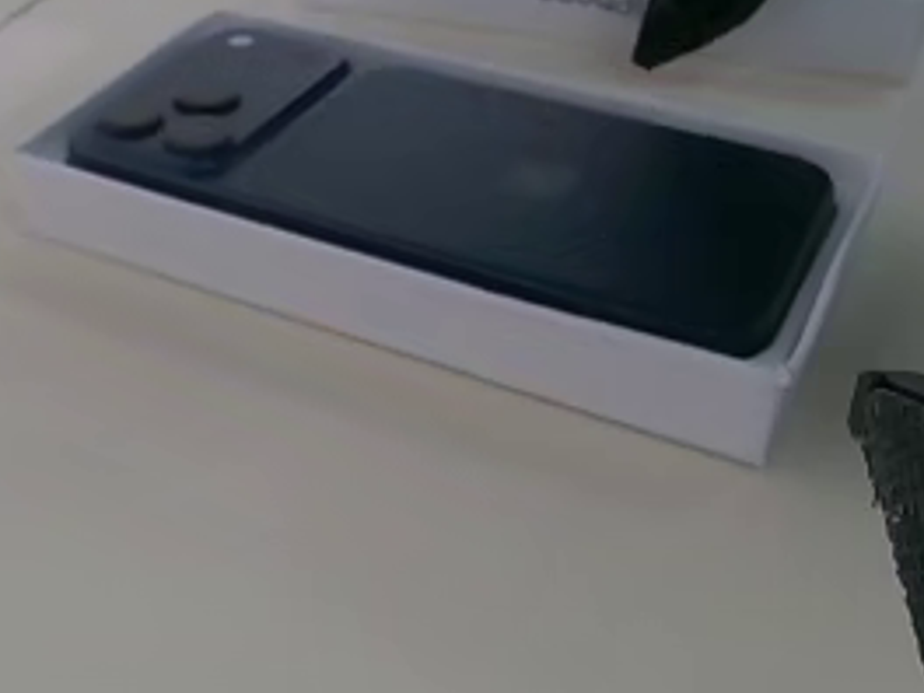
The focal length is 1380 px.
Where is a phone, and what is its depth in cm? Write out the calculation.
Location: (565, 187)
Edges: (120, 85), (810, 269)
Apparent size = √((810 - 120)² + (269 - 85)²) = 714 px
True size ≈ 16.0 cm
Depth = focal length × true size / apparent size = 1380 × 16.0 / 714 = 30.9 cm
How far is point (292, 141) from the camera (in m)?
0.306
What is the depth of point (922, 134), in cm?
33.0
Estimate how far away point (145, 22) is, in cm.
40.9
